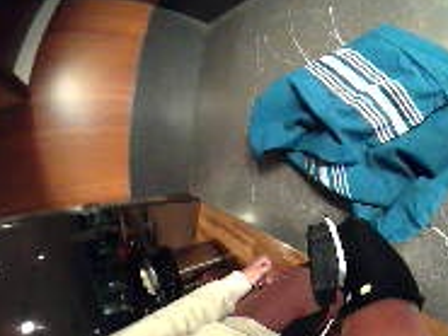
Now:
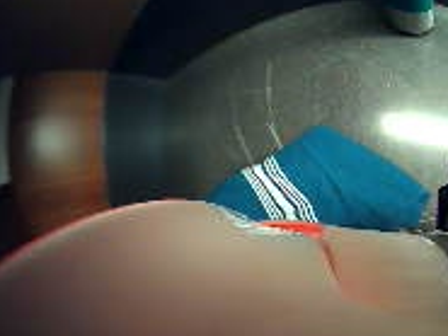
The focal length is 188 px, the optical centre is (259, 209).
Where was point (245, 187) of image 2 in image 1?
[308, 75]
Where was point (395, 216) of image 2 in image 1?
out of view
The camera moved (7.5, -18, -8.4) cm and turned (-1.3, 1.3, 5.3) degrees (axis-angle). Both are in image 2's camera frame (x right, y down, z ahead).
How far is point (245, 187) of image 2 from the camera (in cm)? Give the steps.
In image 1: (308, 75)
Lens distortion: too large to triangulate
Depth by eye ~ 33.5 cm
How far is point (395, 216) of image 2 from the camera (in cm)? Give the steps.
In image 1: out of view, so can't triangulate
Depth by eye ~ 20.3 cm
